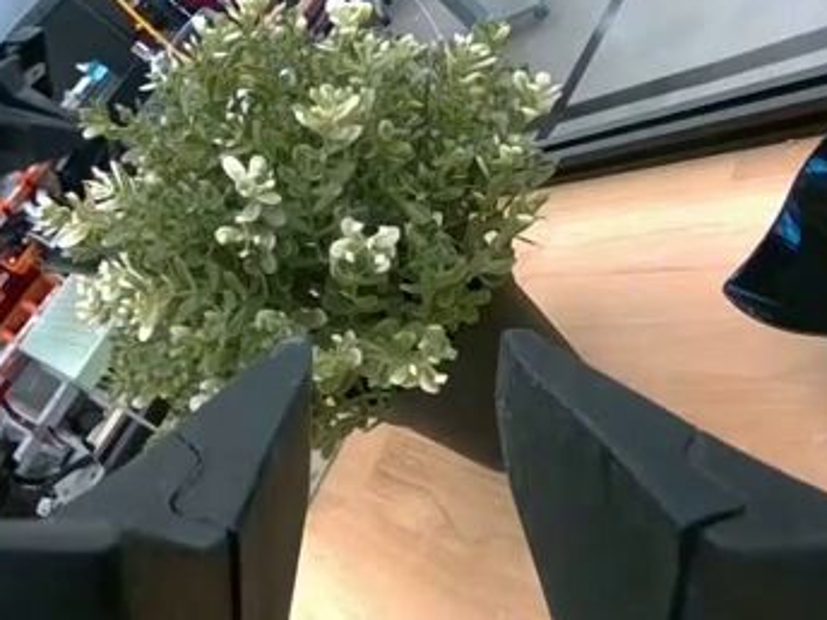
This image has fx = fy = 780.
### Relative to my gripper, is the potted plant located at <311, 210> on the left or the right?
left

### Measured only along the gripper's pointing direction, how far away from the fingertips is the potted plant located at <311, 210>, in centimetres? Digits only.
13.9

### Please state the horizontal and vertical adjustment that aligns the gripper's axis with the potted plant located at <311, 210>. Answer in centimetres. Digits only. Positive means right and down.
[-1.4, 2.6]

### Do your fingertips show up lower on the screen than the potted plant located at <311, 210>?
yes

